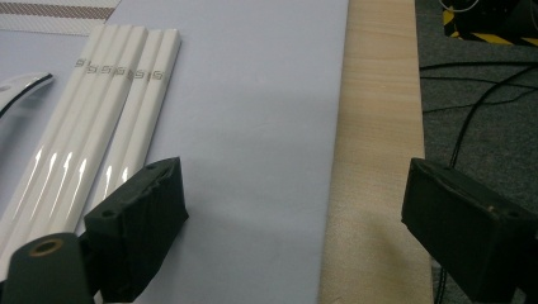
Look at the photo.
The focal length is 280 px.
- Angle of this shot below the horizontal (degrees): 60°
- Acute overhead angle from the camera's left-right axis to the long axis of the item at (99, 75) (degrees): 90°
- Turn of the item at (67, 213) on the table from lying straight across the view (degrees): 86°
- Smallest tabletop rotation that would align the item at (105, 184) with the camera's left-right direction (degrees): 88°
